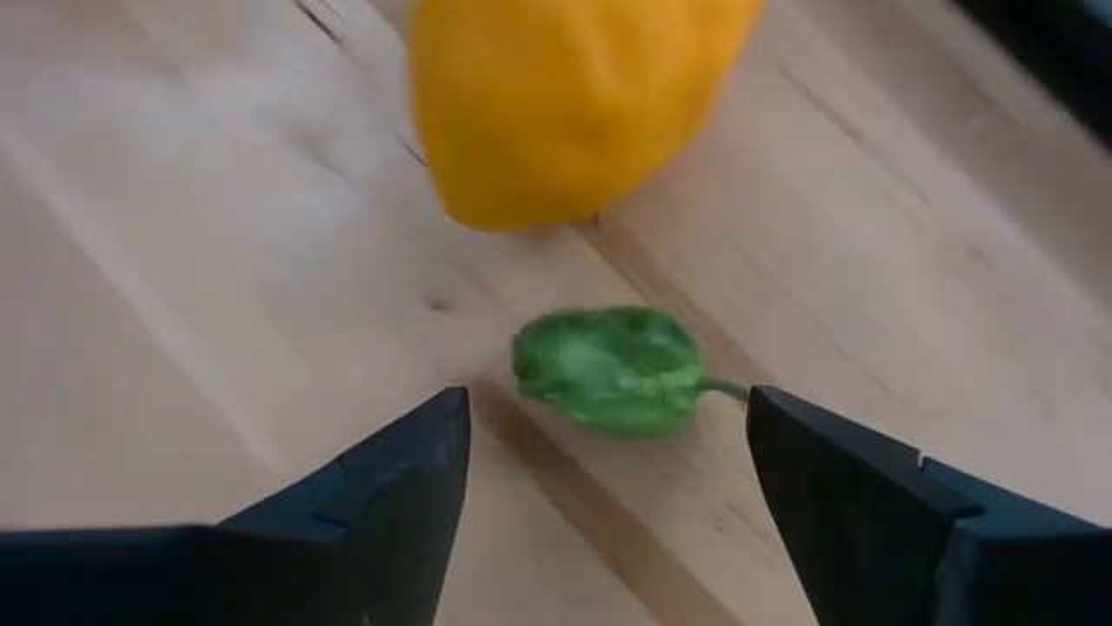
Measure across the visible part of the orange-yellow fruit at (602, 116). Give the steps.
Physical size ≈ 4.9 cm
Endpoints: (414, 116), (708, 116)
Apparent size = 708 - 414 = 294 px
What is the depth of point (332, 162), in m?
0.131
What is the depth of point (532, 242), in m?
0.128
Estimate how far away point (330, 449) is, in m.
0.126
